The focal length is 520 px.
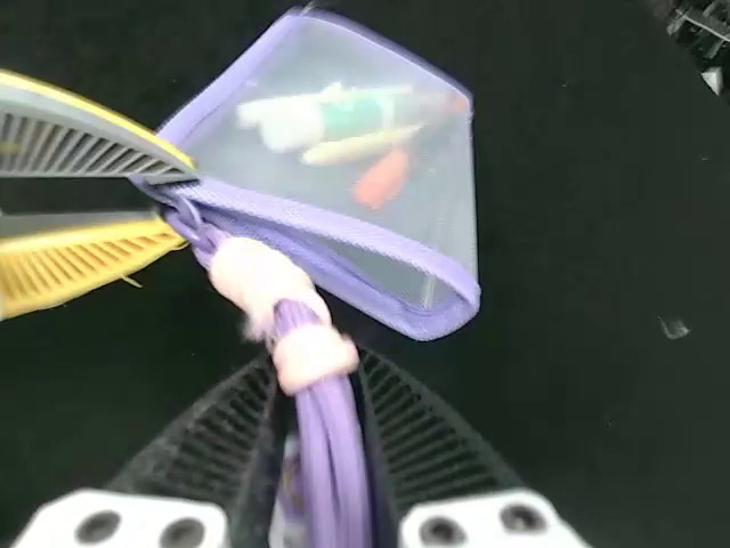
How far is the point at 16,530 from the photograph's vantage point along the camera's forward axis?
258 millimetres

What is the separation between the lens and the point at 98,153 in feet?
0.53

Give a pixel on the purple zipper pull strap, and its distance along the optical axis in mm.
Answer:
(329, 457), 107 mm

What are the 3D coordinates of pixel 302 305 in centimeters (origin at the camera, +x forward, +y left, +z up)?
(12.8, 1.4, -1.0)

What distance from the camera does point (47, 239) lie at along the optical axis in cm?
16.1

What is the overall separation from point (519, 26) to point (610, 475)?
30.1cm

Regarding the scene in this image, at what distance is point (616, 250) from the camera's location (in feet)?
1.16

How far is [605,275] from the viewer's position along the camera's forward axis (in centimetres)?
34.9

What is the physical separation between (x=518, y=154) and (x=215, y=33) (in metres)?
0.20

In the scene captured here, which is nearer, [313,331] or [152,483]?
[152,483]

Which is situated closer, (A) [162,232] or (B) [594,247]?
(A) [162,232]

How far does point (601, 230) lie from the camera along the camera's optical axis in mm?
351

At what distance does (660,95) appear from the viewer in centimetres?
37.2

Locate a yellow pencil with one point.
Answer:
[355, 145]

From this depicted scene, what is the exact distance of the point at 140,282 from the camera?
28.2 cm

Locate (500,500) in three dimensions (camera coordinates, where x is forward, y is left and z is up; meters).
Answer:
(0.076, -0.021, -0.034)

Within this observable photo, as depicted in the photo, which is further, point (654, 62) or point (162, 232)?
point (654, 62)

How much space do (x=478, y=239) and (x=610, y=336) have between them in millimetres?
112

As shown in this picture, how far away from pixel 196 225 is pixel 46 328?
0.492 feet
